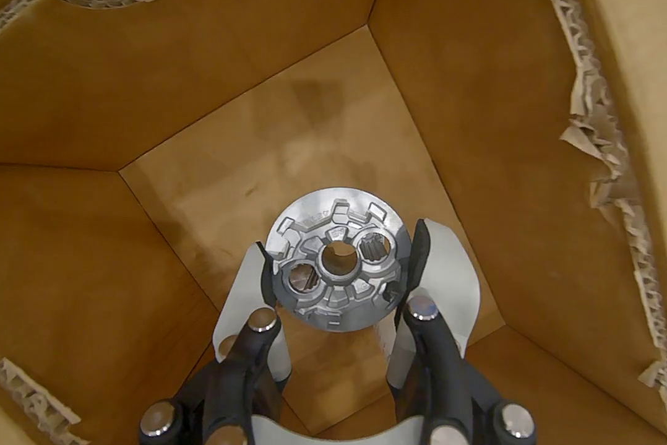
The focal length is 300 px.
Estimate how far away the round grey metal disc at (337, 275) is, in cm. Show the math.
Real size: about 5.4 cm
Endpoints: (337, 187), (337, 331)
Size in the image = 331 - 187 = 144 px
Distance from the camera = focal length * real size / size in the image = 300 * 5.4 / 144 = 11.2 cm
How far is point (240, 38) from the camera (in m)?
0.149
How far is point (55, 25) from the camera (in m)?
0.084
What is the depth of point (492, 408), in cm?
7.0
